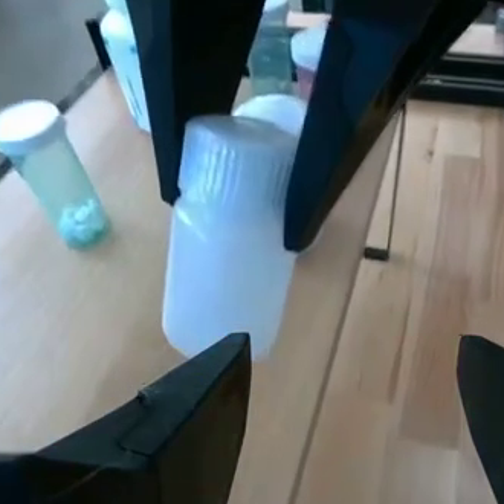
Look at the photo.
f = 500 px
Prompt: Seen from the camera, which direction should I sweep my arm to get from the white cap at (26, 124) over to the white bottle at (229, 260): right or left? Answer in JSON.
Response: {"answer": "right"}

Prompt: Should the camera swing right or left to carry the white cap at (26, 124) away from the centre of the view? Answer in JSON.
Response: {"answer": "right"}

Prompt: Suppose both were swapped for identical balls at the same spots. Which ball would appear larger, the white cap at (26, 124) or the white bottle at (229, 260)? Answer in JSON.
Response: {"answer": "the white bottle"}

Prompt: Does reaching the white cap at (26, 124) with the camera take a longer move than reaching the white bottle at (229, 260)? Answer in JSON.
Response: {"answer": "yes"}

